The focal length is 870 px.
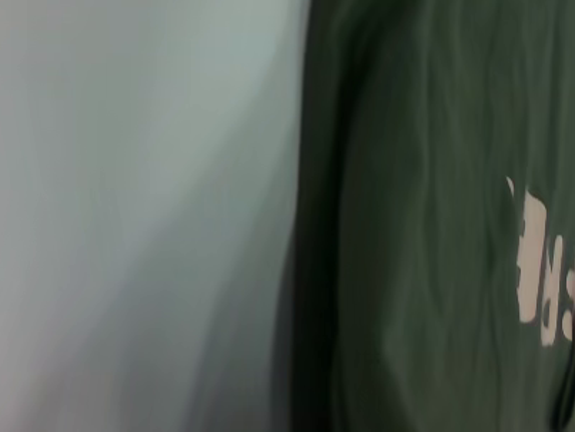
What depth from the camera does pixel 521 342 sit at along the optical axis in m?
0.35

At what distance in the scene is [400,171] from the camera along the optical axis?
228 mm

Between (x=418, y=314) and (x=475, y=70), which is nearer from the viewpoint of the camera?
(x=418, y=314)

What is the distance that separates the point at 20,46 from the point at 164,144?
41 millimetres

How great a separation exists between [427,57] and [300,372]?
9.3cm

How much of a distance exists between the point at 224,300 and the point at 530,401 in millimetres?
209

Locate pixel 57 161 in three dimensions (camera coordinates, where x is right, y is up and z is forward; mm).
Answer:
(-41, 10, 153)

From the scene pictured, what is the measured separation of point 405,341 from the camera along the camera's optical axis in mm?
245

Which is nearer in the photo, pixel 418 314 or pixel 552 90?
pixel 418 314

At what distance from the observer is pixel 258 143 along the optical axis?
0.676 ft

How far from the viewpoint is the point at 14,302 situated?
5.77 inches

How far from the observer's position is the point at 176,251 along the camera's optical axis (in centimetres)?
18.2

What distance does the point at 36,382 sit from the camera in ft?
0.50

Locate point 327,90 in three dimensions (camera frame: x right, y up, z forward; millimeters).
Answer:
(10, 33, 226)

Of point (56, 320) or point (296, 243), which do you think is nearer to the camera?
point (56, 320)

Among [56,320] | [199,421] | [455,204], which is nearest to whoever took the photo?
[56,320]

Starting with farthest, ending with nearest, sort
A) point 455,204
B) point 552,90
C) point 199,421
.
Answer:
point 552,90
point 455,204
point 199,421

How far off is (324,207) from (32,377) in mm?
100

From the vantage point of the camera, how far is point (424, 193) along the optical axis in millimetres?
249

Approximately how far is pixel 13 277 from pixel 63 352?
0.02m

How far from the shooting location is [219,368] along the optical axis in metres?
0.20

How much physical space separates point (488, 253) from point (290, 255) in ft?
0.41

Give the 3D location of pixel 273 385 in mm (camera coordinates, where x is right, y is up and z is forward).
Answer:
(-4, -41, 214)
